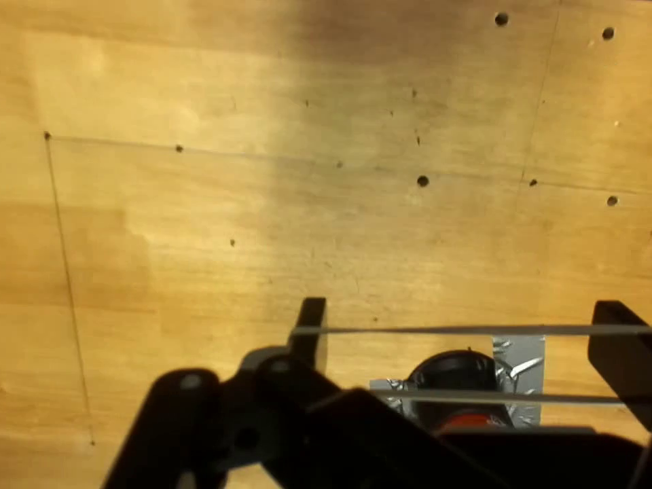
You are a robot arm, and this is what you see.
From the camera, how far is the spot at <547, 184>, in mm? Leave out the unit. 394
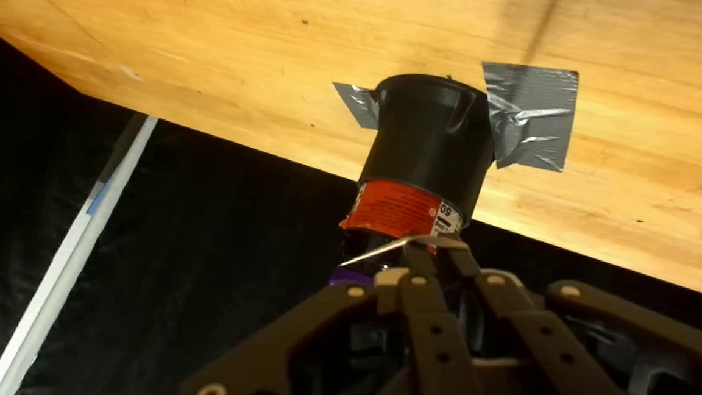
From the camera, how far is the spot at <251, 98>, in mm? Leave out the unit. 433
